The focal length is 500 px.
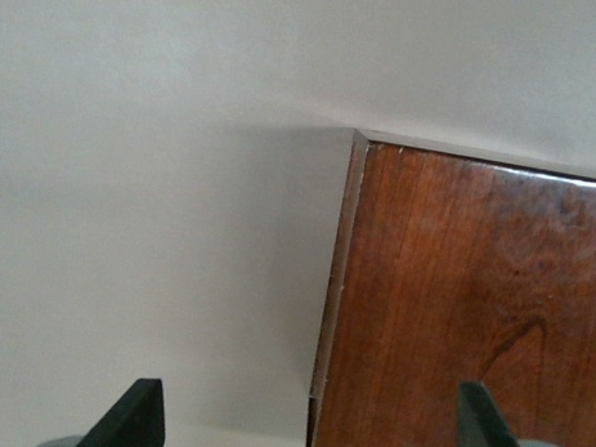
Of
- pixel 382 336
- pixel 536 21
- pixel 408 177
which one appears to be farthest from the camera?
pixel 536 21

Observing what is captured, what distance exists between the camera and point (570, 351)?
0.381m

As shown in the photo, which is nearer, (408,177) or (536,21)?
(408,177)

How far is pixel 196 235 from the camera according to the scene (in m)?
0.603

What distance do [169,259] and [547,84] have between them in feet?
1.584

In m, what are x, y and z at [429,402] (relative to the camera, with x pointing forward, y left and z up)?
(0.398, -0.107, -0.146)

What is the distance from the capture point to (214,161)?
58.2cm

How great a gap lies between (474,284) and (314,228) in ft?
0.815

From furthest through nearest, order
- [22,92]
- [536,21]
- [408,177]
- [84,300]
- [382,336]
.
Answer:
[84,300]
[22,92]
[536,21]
[382,336]
[408,177]

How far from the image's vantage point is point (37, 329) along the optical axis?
643 mm

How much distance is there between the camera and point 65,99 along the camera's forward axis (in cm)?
58.0

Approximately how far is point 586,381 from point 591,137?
29.7 centimetres

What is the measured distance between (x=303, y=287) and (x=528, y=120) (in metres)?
0.327

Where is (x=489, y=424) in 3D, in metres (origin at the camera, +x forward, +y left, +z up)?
(0.125, -0.049, -0.052)

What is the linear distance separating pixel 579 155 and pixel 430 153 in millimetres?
302

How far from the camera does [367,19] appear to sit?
53.6cm

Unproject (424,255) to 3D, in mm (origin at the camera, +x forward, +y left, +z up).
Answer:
(372, -96, -24)

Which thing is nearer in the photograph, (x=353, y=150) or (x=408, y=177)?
(x=408, y=177)

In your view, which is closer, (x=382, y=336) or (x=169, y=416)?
(x=382, y=336)

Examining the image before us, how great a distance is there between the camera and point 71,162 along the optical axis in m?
0.594

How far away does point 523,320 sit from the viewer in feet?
1.240

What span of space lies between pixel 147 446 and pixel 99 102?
1.667 feet

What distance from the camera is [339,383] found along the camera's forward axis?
1.311 feet
